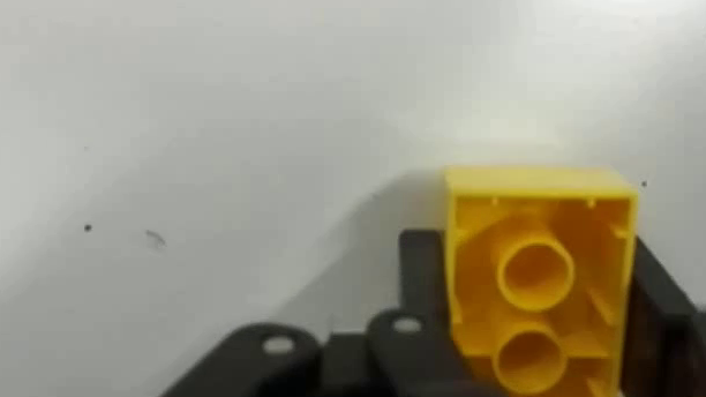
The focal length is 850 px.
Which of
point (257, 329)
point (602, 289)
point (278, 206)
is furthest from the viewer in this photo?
point (278, 206)

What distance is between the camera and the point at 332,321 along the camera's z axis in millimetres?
178

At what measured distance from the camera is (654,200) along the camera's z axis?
6.76 inches

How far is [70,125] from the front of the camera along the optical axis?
16.8cm

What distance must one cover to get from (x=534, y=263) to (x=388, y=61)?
0.05 m

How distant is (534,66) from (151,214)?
3.22 inches

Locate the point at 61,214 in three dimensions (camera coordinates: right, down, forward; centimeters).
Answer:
(-5.9, 0.3, 17.2)

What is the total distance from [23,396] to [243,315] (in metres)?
0.05

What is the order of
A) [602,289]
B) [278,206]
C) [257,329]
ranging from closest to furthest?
[257,329] < [602,289] < [278,206]

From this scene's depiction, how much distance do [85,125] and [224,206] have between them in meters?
0.03

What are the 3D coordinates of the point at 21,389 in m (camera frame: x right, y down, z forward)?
(-0.071, 0.041, 0.181)

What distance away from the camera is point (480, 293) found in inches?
6.06

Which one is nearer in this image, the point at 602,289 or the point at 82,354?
the point at 602,289

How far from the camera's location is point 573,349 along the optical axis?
6.03 inches

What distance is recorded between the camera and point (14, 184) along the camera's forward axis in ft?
0.56

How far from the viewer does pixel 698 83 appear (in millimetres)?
166

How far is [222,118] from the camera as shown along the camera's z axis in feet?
0.55

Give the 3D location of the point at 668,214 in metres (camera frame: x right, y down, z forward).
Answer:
(0.065, 0.003, 0.172)

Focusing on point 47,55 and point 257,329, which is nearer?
point 257,329

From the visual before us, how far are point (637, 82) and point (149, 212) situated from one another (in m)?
0.10

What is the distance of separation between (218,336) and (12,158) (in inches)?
2.15

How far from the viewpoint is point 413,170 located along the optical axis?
17.0 cm
